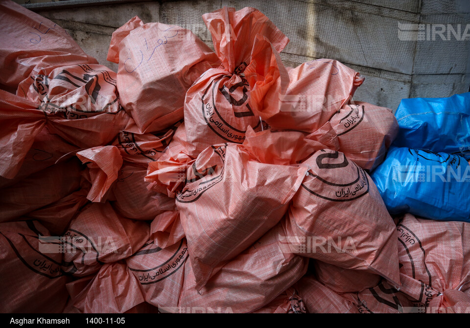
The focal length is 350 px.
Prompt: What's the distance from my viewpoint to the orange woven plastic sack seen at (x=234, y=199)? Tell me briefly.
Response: Its depth is about 1114 mm.

